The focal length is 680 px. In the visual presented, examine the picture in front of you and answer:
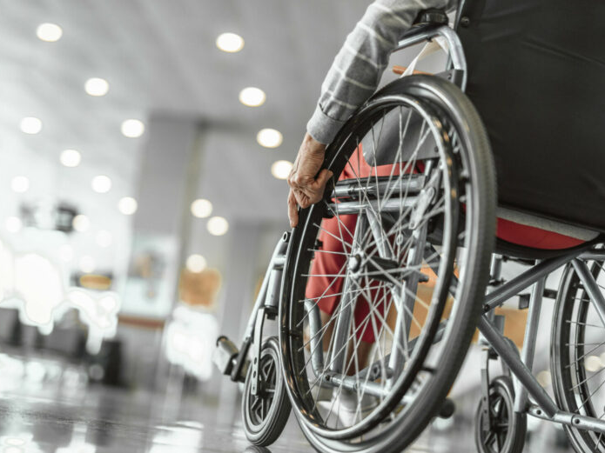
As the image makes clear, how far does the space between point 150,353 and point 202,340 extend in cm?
1442

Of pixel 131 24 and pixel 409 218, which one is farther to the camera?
pixel 131 24

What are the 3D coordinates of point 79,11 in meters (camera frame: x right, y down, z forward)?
(-1.70, -1.64, 5.17)

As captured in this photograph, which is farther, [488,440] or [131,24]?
[131,24]

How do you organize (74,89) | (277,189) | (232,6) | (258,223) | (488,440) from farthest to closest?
(258,223) → (277,189) → (74,89) → (232,6) → (488,440)

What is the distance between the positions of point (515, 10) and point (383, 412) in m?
0.59

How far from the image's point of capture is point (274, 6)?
15.1 feet

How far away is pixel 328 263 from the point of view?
136cm

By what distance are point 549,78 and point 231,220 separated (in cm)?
1087

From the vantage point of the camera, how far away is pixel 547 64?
0.99 m

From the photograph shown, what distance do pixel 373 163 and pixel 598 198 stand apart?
34 cm

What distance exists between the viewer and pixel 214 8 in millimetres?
4785

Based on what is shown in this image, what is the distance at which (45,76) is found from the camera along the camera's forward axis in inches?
266

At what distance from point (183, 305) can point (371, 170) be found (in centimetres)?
1796

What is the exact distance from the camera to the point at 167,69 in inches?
235

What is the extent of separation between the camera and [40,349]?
9.87 metres

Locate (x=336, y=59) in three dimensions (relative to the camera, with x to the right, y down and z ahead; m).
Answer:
(0.05, -0.26, 1.06)

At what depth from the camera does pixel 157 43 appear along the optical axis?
5468 millimetres

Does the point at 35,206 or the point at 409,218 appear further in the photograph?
the point at 35,206

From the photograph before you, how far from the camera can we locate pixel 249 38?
5.11m

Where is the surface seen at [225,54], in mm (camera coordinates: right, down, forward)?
(-624, -1389, 5449)

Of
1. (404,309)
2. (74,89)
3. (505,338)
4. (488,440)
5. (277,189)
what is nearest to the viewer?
(404,309)

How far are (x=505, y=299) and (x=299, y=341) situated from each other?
367 mm
